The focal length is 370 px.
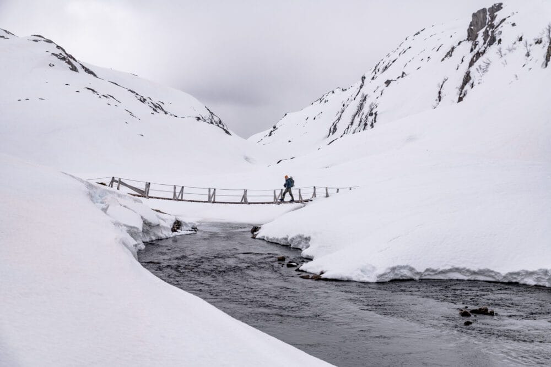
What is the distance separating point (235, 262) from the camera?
15.4m

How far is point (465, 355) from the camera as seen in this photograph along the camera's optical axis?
682cm

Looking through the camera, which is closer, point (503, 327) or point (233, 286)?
point (503, 327)

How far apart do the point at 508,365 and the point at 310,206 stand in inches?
648

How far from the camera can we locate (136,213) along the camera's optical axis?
61.5 feet

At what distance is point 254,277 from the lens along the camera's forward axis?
1290cm

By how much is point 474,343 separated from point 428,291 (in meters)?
3.81

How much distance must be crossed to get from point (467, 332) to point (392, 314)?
1757 millimetres

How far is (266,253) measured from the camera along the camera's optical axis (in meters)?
17.3

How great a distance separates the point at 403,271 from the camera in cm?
1252

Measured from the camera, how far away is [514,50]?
60.3 metres

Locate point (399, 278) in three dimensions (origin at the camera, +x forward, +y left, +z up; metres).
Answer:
(12.48, -4.22, -3.24)

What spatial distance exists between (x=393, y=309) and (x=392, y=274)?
10.0 feet

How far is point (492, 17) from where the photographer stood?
77.9 meters

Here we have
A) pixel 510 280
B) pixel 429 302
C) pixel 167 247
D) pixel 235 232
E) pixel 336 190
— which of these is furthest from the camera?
pixel 336 190

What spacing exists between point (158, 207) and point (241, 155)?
48827 millimetres

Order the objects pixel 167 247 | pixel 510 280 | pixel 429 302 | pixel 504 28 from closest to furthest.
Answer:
1. pixel 429 302
2. pixel 510 280
3. pixel 167 247
4. pixel 504 28

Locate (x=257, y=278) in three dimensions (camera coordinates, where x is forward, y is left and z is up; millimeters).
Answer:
(12750, 641, -3309)

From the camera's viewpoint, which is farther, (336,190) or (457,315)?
(336,190)

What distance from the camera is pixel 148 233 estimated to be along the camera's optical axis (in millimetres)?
19750

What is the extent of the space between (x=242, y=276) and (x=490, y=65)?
67844 mm

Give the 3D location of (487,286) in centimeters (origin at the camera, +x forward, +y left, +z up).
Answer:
(1156, -669, -326)

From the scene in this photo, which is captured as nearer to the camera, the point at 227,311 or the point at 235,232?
the point at 227,311
